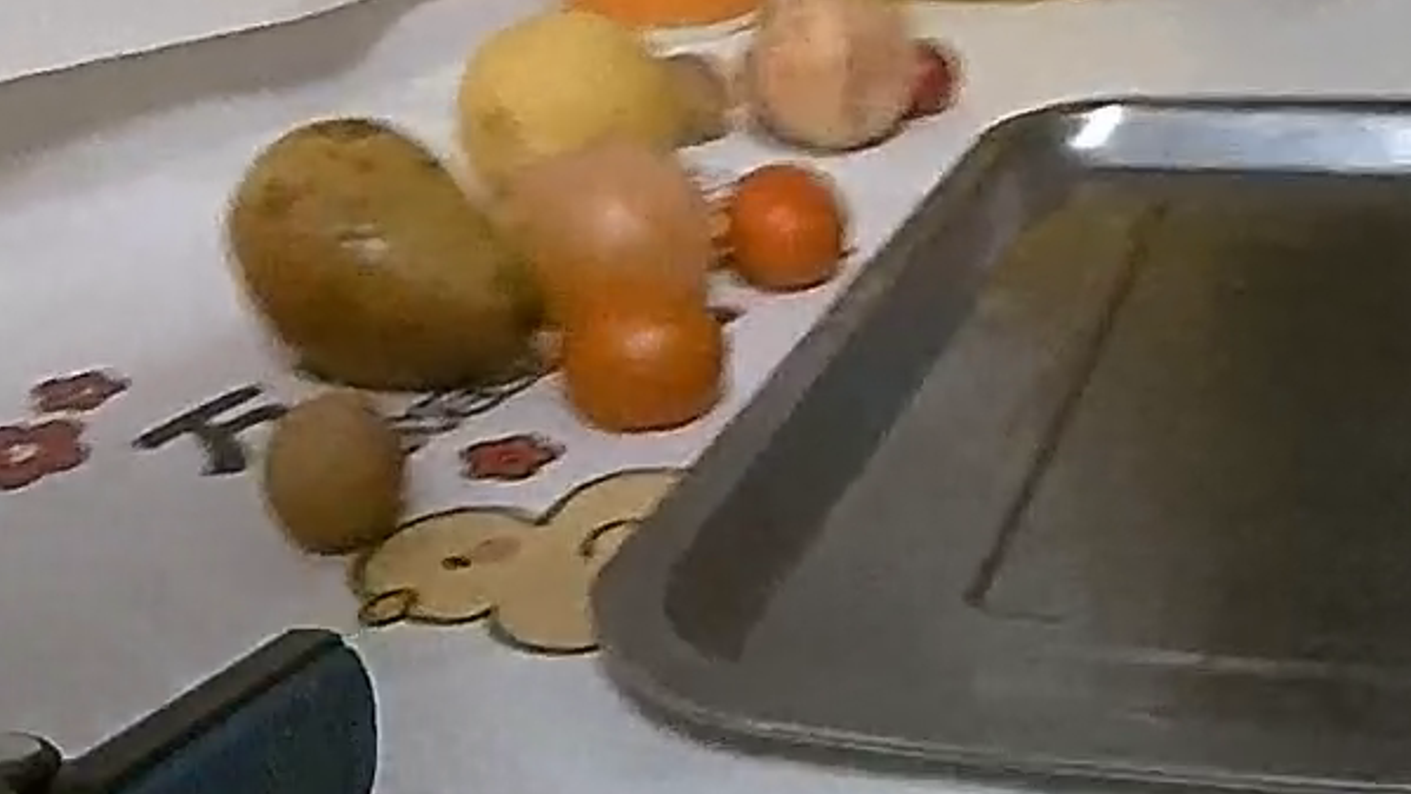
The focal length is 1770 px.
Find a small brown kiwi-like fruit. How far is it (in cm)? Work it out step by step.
Position in the image: (338, 467)
Edge pixels: (334, 394), (334, 557)
Size in pixels = 557 - 394 = 163 px
Physical size: about 2.9 cm
Distance from the camera = focal length * physical size / size in pixels = 1770 * 2.9 / 163 = 31.5 cm
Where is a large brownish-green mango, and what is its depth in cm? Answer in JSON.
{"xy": [378, 255], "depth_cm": 34.4}
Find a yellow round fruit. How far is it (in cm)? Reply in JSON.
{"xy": [573, 90], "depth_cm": 42.3}
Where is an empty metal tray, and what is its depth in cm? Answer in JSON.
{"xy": [1303, 439], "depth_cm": 33.6}
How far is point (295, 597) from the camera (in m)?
0.282
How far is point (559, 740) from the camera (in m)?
0.247
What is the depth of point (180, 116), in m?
0.504
